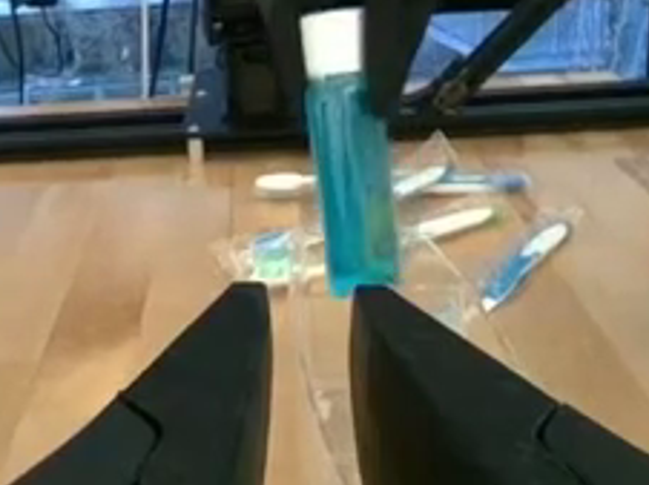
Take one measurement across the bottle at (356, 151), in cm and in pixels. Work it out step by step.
Physical size ≈ 2.4 cm
Edges: (315, 157), (389, 147)
Apparent size = √((389 − 315)² + (157 − 147)²) = 75 px
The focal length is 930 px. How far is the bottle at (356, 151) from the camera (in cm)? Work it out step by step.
Distance from the camera = focal length × physical size / apparent size = 930 × 2.4 / 75 = 29.8 cm
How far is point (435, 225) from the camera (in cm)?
58.9
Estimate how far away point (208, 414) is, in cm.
7.2
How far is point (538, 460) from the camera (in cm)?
6.6
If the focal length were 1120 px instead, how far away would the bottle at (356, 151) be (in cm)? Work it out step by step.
Distance from the camera = focal length × physical size / apparent size = 1120 × 2.4 / 75 = 35.8 cm
